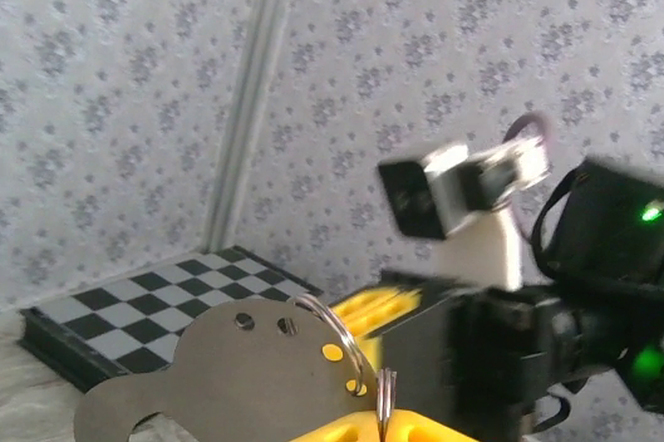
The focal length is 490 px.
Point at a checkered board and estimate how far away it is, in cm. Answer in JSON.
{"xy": [119, 328], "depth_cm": 54.6}
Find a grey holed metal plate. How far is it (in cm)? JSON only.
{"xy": [247, 387], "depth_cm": 10.5}
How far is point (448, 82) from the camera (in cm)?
69.4
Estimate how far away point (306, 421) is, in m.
0.10
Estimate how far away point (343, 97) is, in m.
0.76
